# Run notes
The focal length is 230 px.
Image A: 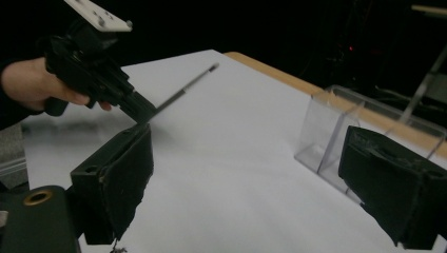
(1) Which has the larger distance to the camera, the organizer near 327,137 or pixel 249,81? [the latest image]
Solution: pixel 249,81
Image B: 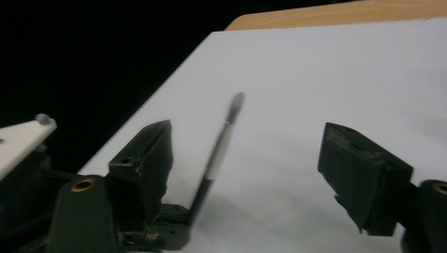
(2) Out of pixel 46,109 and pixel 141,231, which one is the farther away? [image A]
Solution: pixel 46,109
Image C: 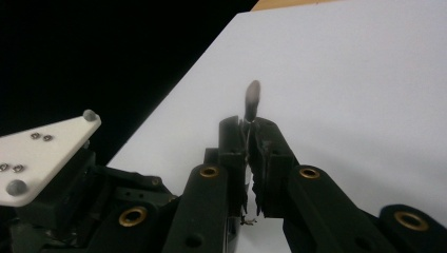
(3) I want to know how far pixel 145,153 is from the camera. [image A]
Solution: ~3.4 in
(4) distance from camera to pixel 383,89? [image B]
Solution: ~9.7 in
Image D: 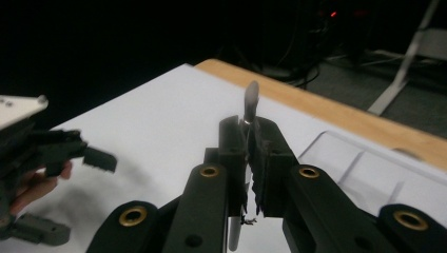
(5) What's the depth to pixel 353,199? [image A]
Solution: ~11.0 in
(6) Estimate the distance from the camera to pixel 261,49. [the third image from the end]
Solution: ~16.1 in
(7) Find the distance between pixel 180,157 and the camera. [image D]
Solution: ~15.3 in
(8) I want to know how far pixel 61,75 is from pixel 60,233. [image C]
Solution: ~24.4 in
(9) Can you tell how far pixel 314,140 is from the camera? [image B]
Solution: ~9.7 in
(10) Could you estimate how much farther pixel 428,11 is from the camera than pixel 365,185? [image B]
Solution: ~9.5 in
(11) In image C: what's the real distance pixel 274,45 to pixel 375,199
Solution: ~10.8 in
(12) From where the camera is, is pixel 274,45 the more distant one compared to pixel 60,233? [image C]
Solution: yes
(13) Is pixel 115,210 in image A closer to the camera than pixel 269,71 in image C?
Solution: yes
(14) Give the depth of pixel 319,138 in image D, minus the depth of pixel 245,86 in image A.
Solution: -10.6 in
